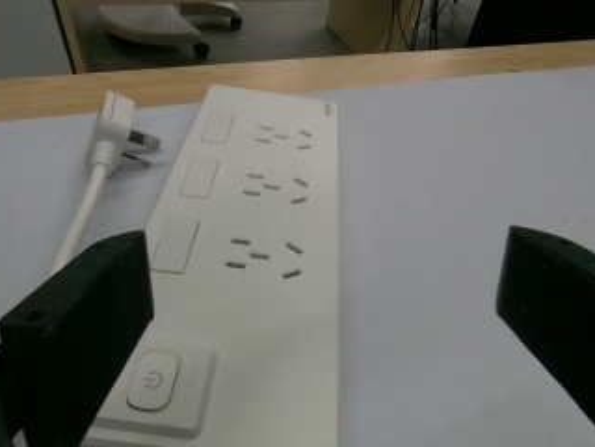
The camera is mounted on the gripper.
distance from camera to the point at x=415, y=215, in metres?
0.24 metres

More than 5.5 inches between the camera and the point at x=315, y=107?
yes

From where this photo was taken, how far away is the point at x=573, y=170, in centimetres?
30 centimetres

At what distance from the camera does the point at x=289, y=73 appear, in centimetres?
38 centimetres

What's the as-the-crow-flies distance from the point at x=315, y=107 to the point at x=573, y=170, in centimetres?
19 centimetres

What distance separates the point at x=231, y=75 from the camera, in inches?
14 inches

